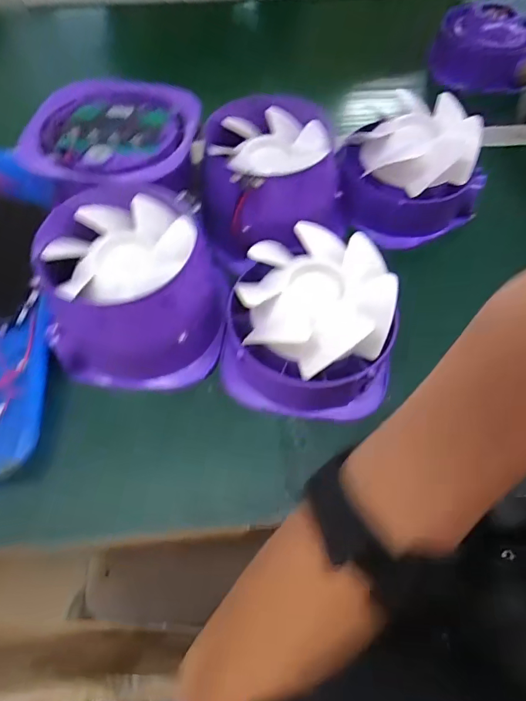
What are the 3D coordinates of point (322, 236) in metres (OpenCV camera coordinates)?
(0.045, -0.087, 0.341)

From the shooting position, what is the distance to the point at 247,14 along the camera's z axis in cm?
73.1

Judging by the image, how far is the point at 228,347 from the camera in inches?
13.49

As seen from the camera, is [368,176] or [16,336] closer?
[16,336]

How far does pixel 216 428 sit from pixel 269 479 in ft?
0.204

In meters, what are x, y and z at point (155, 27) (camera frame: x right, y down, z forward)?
(-0.187, -0.563, 0.780)

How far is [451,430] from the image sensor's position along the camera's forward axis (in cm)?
16.5

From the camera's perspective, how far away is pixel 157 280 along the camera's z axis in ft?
0.990

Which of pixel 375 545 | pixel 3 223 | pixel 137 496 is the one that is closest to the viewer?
pixel 375 545

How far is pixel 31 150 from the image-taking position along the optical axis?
14.29 inches

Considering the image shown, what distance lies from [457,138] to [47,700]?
540 mm

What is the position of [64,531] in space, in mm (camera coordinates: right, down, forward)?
(-152, 138, 342)

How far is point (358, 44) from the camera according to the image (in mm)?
878

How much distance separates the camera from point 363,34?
0.844m

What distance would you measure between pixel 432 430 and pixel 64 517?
29.8 centimetres

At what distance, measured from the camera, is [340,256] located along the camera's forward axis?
1.114ft

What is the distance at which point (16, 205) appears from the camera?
458mm

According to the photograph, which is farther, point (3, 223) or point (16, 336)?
point (3, 223)

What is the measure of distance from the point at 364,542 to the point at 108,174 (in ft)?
1.041

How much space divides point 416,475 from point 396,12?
2.927ft

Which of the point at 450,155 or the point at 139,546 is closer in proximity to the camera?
the point at 139,546

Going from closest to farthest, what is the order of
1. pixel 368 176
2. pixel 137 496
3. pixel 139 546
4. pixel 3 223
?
pixel 139 546 → pixel 137 496 → pixel 368 176 → pixel 3 223

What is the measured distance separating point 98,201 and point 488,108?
0.535m
